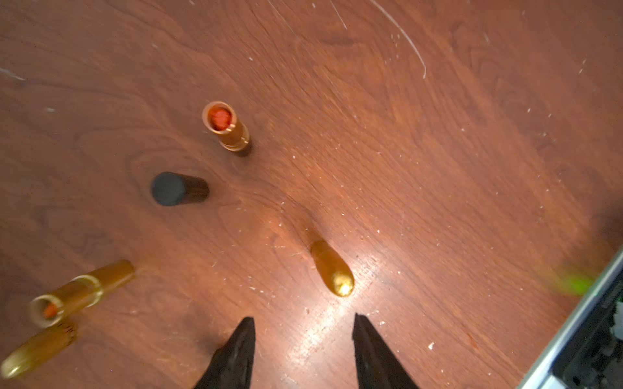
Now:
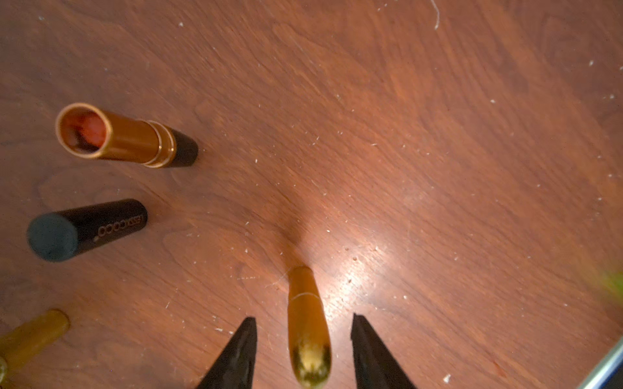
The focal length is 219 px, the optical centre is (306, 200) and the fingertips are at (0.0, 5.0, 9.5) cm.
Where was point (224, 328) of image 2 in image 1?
[256, 287]
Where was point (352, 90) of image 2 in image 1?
[365, 114]
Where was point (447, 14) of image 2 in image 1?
[431, 69]
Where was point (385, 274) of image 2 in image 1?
[384, 252]
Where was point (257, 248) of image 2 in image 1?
[288, 224]
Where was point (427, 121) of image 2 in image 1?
[417, 139]
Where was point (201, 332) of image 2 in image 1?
[238, 290]
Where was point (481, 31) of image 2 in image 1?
[454, 82]
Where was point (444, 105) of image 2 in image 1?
[429, 129]
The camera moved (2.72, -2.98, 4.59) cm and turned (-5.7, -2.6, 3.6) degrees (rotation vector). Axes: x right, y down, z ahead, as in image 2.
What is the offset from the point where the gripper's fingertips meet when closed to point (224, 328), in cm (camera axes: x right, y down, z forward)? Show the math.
In image 1: (256, 287)
Lens distortion: small
Corrected for the turn = (256, 287) rotated by (5.7, 2.6, -3.6) degrees = (272, 265)
Shift in y = 265 - 328 = -63 px
Pixels from centre = 265 - 200 = 65 px
Depth = (focal length · move down - pixels from centre · move ahead) / shift = (219 · (-2.98) - 65 · 4.59) / (-63) = (-652.62 - 298.35) / (-63) = -950.97 / (-63) = 15.1 cm
Right of the camera ≈ -5.7 cm
Down from the camera ≈ 8.3 cm
From the fingertips = (right, down, depth) - fingertips = (-5.7, 8.3, 15.1) - (0.0, 5.0, 9.5) = (-5.7, 3.3, 5.6) cm
Between the fingers? no
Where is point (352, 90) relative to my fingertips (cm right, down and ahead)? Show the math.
In image 1: (365, 114)
Lens distortion: small
Corrected for the turn = (365, 114) rotated by (5.7, 2.6, -3.6) degrees = (372, 82)
Shift in x = 372 - 352 = 20 px
Pixels from centre = 372 - 306 = 66 px
Depth = (focal length · move right - pixels from centre · move ahead) / shift = (219 · 2.72 - 66 · 4.59) / 20 = (595.68 - 302.94) / 20 = 292.74 / 20 = 14.6 cm
Right of the camera ≈ 3.1 cm
Down from the camera ≈ -6.9 cm
From the fingertips = (right, down, depth) - fingertips = (3.1, -6.9, 14.6) - (0.0, 5.0, 9.5) = (3.1, -11.9, 5.1) cm
Between the fingers? no
